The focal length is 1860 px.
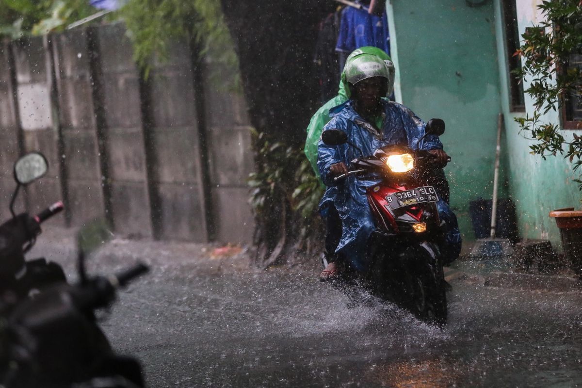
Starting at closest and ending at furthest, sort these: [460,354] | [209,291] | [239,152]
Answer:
1. [460,354]
2. [209,291]
3. [239,152]

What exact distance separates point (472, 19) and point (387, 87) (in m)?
5.57

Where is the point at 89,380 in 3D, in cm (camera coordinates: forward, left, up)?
(490, 53, -49)

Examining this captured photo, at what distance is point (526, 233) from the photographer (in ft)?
59.5

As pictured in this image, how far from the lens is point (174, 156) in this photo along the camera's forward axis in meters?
24.1

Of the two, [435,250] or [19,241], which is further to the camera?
[435,250]

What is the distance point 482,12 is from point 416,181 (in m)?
7.21

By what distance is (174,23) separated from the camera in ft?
76.8

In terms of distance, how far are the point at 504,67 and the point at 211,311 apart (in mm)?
4726

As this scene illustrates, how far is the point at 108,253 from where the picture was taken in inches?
971

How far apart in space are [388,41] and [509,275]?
14.2 feet

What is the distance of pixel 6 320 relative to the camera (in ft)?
16.7

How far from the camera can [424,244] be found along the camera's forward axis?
11703 millimetres

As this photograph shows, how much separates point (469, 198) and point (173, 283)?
3.24 metres

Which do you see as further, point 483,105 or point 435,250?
point 483,105

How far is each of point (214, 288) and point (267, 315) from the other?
3.58 meters

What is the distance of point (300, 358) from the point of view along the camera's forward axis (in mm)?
11398

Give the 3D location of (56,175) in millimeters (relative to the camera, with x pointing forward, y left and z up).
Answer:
(28891, 3642, 282)

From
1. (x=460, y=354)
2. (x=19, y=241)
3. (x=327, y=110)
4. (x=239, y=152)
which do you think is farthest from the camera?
(x=239, y=152)

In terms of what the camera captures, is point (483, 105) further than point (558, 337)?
Yes

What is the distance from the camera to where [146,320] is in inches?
619

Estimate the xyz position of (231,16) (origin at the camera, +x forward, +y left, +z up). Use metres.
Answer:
(21.14, 0.68, 2.02)

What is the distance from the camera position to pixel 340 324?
13.1 m
